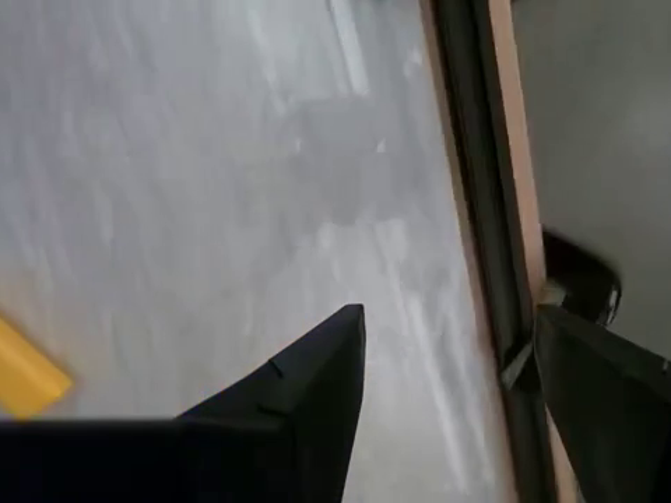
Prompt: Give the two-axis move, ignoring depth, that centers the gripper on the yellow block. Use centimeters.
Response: 18.9 to the left / 7.1 down

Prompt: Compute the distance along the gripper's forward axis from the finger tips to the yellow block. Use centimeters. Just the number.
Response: 7.8

